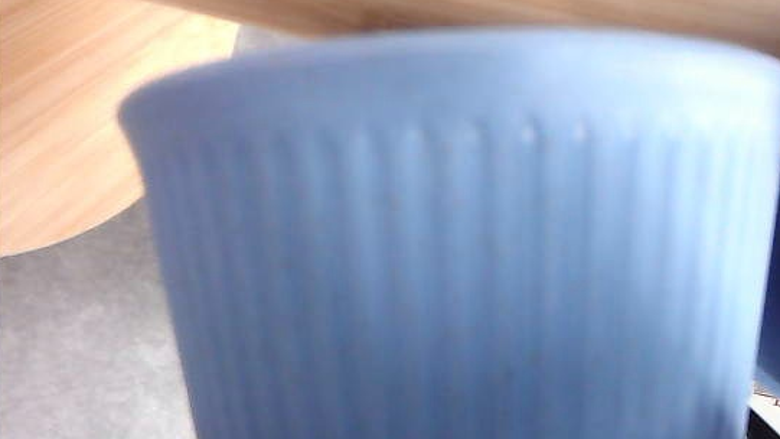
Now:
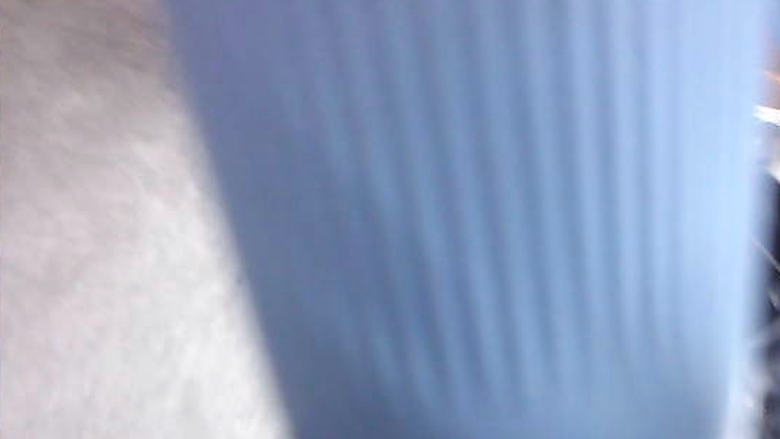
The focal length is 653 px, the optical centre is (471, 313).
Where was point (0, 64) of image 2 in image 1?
[34, 278]
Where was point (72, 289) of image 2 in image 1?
out of view
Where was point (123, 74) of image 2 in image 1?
[142, 287]
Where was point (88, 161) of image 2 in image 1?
[96, 363]
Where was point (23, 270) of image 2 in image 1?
out of view
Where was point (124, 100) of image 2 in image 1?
[139, 309]
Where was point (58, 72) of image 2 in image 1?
[84, 286]
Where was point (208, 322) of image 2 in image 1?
out of view
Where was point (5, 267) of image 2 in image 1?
out of view
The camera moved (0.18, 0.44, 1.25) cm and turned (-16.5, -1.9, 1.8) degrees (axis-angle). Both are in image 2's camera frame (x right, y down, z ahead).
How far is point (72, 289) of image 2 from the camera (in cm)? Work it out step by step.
Same point in image 1: out of view, so can't triangulate
Depth ≈ 20.5 cm
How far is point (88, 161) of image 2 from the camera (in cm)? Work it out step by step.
Same point in image 1: (96, 363)
Lens distortion: small
Without the rotation = (96, 363) rotated by (16.5, 1.9, -1.8) degrees = (117, 185)
Parallax in x = 117 − 88 = 29 px
Pixels from centre = 117 − 471 = -354 px
Depth = (focal length × move right − pixels from centre × move ahead) ÷ parallax = (653 × 0.18 − (-354) × 1.25) ÷ 29 = (117.54 − (-442.5)) ÷ 29 = 560.04 ÷ 29 = 19.3 cm
